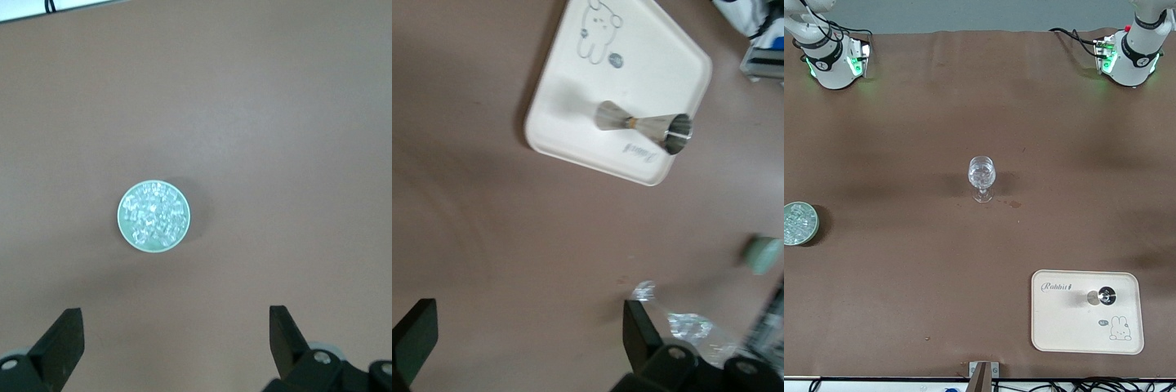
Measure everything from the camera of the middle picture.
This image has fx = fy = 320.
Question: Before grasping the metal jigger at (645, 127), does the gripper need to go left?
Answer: no

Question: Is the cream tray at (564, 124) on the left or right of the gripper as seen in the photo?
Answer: right

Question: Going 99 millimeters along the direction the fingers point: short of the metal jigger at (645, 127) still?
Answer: yes

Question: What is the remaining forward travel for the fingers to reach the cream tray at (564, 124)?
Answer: ~0.248 meters

